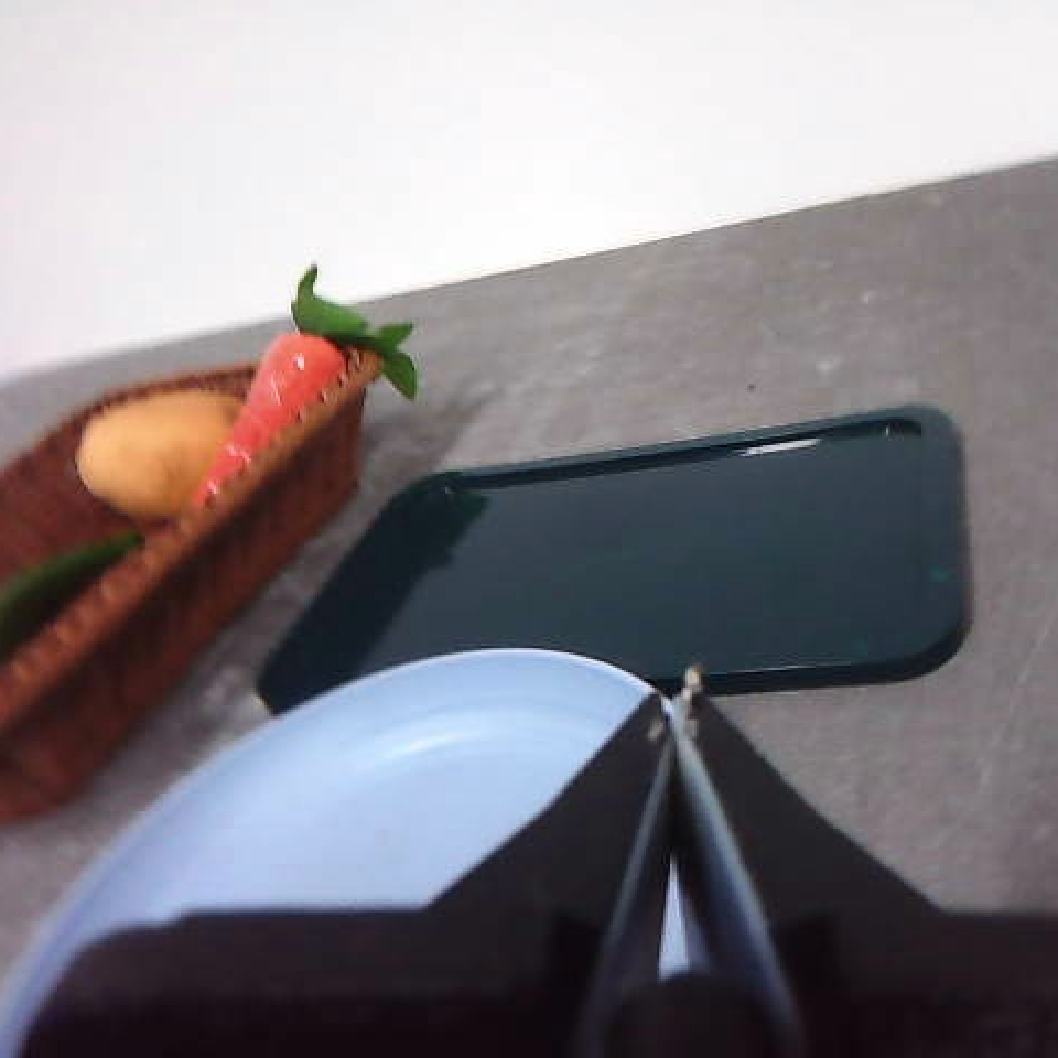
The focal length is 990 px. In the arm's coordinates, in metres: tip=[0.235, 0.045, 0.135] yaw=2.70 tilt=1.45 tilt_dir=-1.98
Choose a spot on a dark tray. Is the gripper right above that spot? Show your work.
Dark tray: pixel (657, 554)
Going straight down, the gripper lands: below the picture
Offset right in the picture ≈ -0.033 m
Offset up in the picture ≈ 0.241 m
Picture right, in the arm's axes = (cos(yaw), sin(yaw)) = (cos(2.70), sin(2.70)) = (-0.904, 0.427)
Picture up, in the arm's axes = (-sin(yaw), cos(yaw)) = (-0.427, -0.904)
Move = offset right · picture right + offset up · picture up = -0.033 · (-0.904, 0.427) + 0.241 · (-0.427, -0.904) = (-0.073, -0.232) m
New position = tip + move = (0.235, 0.045) + (-0.073, -0.232) = (0.162, -0.187) m
Distance to move = √((-0.073)² + (-0.232)²) = 0.243 m
Lined up (within 0.02 m)? 0.243 ≥ 0.02, so no
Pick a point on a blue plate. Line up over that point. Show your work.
Blue plate: pixel (351, 818)
Going straight down, the gripper lands: below the picture
Offset right in the picture ≈ -0.132 m
Offset up in the picture ≈ 0.134 m
Picture right, in the arm's axes = (cos(yaw), sin(yaw)) = (cos(2.70), sin(2.70)) = (-0.904, 0.427)
Picture up, in the arm's axes = (-sin(yaw), cos(yaw)) = (-0.427, -0.904)
Move = offset right · picture right + offset up · picture up = -0.132 · (-0.904, 0.427) + 0.134 · (-0.427, -0.904) = (0.062, -0.178) m
New position = tip + move = (0.235, 0.045) + (0.062, -0.178) = (0.297, -0.133) m
Distance to move = √(0.062² + (-0.178)²) = 0.188 m
Lined up already (within 0.02 m)? 0.188 ≥ 0.02, so no
